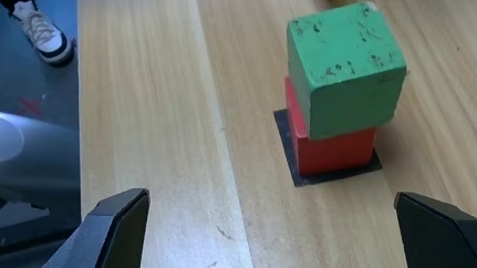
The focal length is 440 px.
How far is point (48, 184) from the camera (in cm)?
46.8
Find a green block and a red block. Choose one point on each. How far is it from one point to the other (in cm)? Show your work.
Green block: pixel (346, 60), depth ≈ 17.6 cm
Red block: pixel (349, 151), depth ≈ 22.3 cm
Offset in the image plane ≈ 3.6 cm
Depth offset = 22.3 − 17.6 = 4.7 cm
Total distance = √(offset in the image plane² + depth offset²) = √(3.6² + 4.7²) = 5.9 cm
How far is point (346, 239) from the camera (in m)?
0.22
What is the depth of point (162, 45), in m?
0.31
